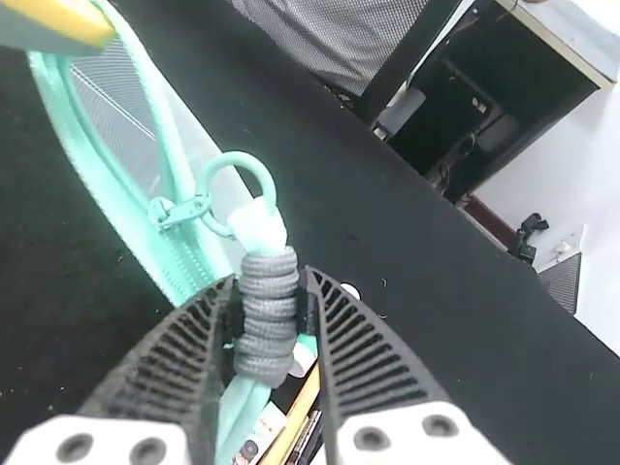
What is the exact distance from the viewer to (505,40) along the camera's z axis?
166.4 cm

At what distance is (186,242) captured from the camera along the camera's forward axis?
0.15 meters

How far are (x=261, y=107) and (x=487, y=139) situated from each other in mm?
1815

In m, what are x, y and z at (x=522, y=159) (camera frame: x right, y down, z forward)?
(0.924, -0.317, 1.935)

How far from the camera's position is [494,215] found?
203.6 centimetres

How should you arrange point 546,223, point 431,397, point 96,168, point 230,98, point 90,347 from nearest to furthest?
point 431,397
point 96,168
point 90,347
point 230,98
point 546,223

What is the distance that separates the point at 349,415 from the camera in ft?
0.27

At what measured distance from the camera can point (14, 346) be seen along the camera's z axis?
0.770ft

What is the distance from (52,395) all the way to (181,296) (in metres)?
0.14

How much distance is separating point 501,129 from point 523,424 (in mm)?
1824

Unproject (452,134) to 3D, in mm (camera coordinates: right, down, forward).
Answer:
(630, -434, 1956)

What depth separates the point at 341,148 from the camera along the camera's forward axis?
1.507ft

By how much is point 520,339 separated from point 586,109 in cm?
167.1

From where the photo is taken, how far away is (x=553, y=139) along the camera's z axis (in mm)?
1829

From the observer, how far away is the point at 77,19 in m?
0.13

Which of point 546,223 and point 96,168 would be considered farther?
point 546,223

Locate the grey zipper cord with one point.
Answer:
(263,334)

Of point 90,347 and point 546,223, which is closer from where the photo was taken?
point 90,347
